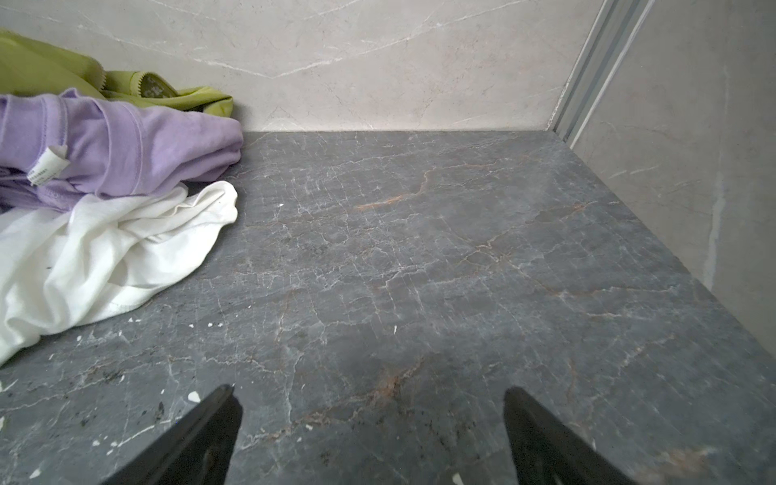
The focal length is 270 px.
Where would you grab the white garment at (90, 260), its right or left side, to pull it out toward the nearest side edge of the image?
left
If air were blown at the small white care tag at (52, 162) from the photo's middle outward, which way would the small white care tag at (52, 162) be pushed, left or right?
left
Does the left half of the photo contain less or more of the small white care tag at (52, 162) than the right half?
more
